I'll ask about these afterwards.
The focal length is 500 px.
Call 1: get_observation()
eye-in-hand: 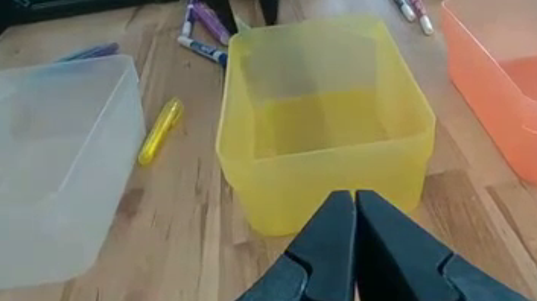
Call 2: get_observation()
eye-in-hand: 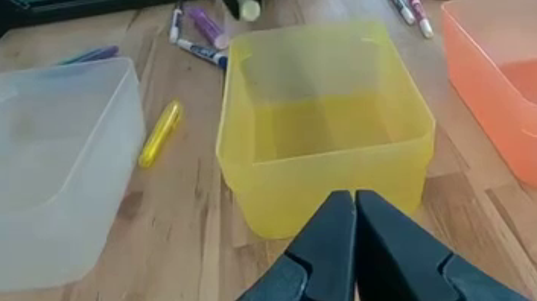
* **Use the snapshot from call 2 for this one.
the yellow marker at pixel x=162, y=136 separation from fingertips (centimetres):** 33
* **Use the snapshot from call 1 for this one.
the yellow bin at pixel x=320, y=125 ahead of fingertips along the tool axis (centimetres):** 29
